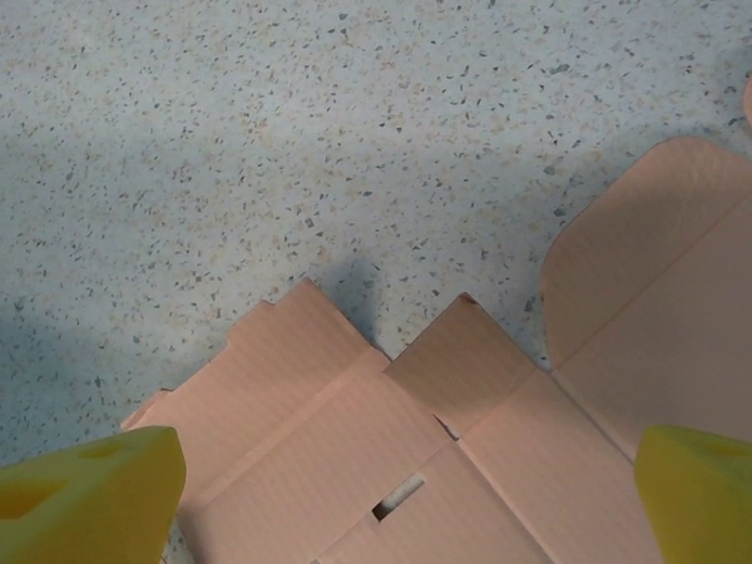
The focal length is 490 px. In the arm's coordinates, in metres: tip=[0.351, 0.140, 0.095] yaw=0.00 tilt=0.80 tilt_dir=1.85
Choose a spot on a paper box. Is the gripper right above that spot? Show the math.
Paper box: at (412, 451)
Where the gripper would land: (474, 437)
Gap right in the picture: about -0.023 m
Gap up in the picture: about -0.005 m
Picture right, in the arm's axes = (cos(yaw), sin(yaw)) = (cos(0.00), sin(0.00)) = (1.000, 0.000)
Picture up, in the arm's axes = (-sin(yaw), cos(yaw)) = (0.000, 1.000)
Move = gap right * picture right + gap up * picture up = -0.023 * (1.000, 0.000) + (-0.005) * (0.000, 1.000) = (-0.023, -0.005) m
Target = tip + move = (0.351, 0.140) + (-0.023, -0.005) = (0.328, 0.135) m
Length of the move = sqrt((-0.023)^2 + (-0.005)^2) = 0.024 m
Lined up (within 0.02 m)? 0.024 >= 0.02, so no
